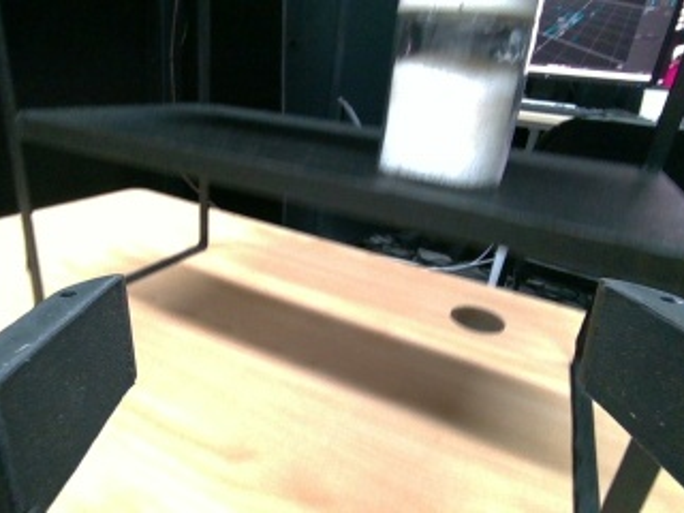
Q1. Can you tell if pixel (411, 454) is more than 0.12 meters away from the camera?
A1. Yes.

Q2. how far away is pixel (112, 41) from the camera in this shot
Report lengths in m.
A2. Around 1.26 meters.

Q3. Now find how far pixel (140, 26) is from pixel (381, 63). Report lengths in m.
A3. Around 0.88 meters.

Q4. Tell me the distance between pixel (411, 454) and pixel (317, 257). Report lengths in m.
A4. Around 0.29 meters.

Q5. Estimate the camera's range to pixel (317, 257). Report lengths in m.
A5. Around 0.53 meters.

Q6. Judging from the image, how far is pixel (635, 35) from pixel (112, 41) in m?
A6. Around 1.51 meters.

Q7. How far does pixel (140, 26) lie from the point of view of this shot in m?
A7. Around 1.33 meters.

